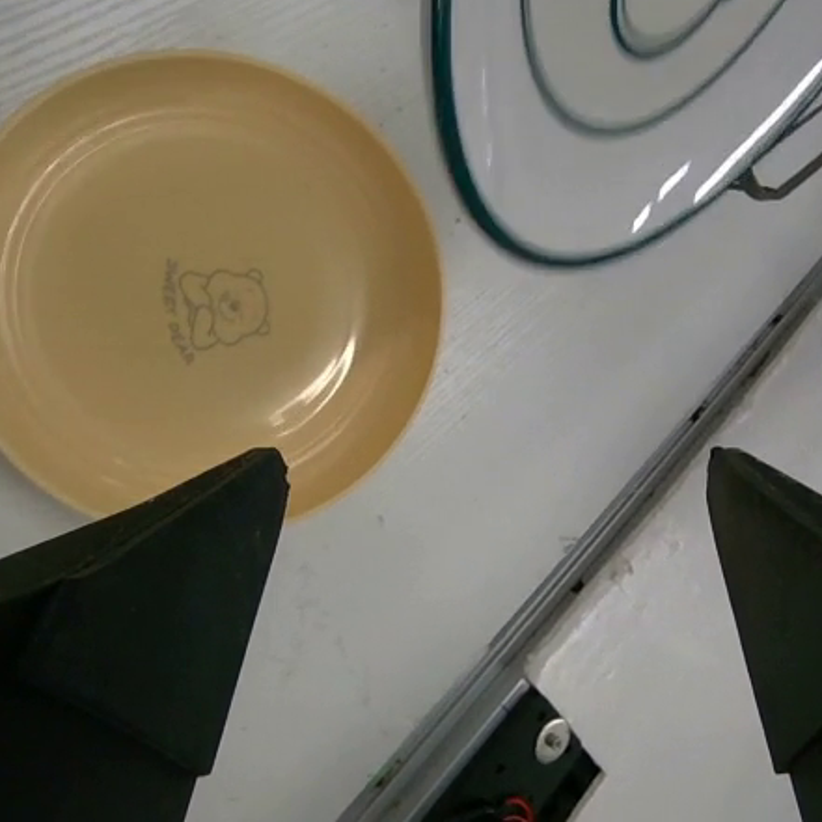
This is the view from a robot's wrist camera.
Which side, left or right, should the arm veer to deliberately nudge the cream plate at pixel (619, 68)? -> Right.
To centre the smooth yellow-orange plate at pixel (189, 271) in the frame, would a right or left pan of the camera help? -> Left.
